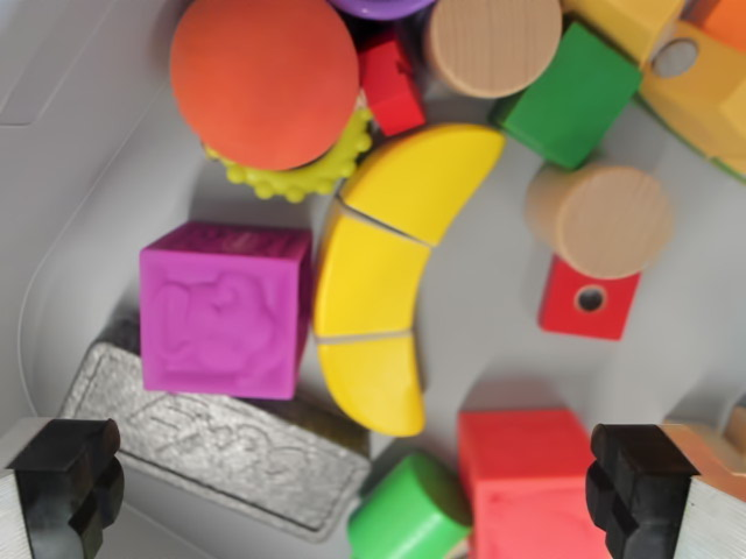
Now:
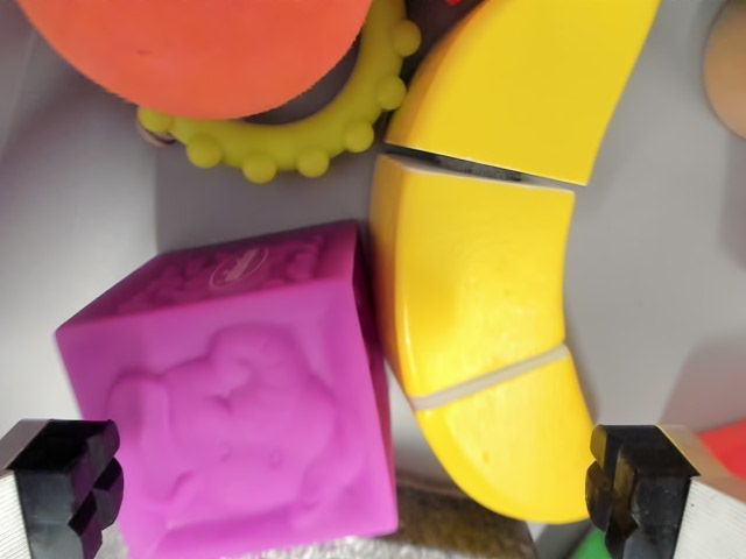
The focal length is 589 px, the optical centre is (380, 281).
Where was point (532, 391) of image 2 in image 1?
[385, 351]
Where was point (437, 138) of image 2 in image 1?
[363, 202]
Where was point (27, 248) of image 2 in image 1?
[114, 198]
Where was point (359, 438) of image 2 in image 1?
[282, 345]
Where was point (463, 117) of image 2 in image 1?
[377, 195]
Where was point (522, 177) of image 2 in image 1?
[402, 233]
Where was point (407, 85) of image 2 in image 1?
[358, 166]
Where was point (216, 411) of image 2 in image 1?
[211, 313]
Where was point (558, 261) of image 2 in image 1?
[414, 282]
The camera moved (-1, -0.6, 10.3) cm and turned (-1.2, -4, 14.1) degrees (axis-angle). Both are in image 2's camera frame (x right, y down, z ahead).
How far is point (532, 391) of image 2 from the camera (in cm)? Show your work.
Same point in image 1: (385, 351)
Lens distortion: small
With the camera's turn undone = (385, 351) rotated by (1.2, 4, -14.1) degrees = (441, 331)
Parallax in x = 441 − 532 = -91 px
Pixels from centre = 441 − 380 = 61 px
Depth = (focal length × move right − pixels from centre × move ahead) ÷ parallax = (589 × (-1) − 61 × 10.3) ÷ (-91) = (-589 − 628.3) ÷ (-91) = -1217.3 ÷ (-91) = 13.4 cm
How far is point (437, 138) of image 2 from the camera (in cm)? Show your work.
Same point in image 1: (363, 202)
Lens distortion: small
With the camera's turn undone = (363, 202) rotated by (1.2, 4, -14.1) degrees = (383, 191)
Parallax in x = 383 − 437 = -54 px
Pixels from centre = 383 − 380 = 3 px
Depth = (focal length × move right − pixels from centre × move ahead) ÷ parallax = (589 × (-1) − 3 × 10.3) ÷ (-54) = (-589 − 30.9) ÷ (-54) = -619.9 ÷ (-54) = 11.5 cm
